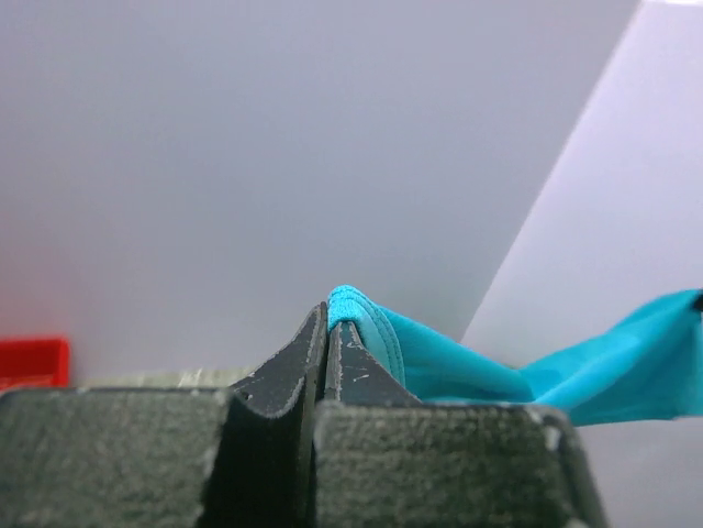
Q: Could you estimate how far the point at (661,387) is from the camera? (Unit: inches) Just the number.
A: 14.8
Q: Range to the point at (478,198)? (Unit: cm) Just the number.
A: 92.6
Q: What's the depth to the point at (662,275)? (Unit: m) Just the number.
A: 0.777
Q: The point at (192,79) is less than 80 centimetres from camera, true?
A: yes
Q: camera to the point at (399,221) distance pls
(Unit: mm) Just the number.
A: 864
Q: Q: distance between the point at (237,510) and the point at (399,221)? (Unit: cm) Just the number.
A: 83.7
